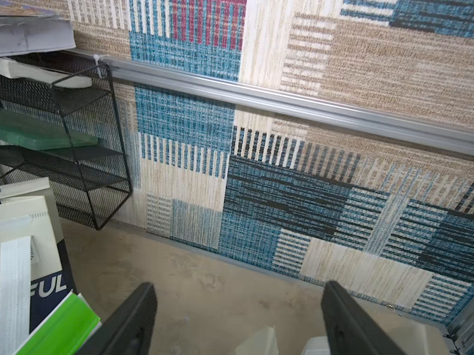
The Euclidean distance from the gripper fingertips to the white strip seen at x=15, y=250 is 292 millimetres.
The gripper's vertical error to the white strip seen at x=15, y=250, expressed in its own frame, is 104 millimetres down.
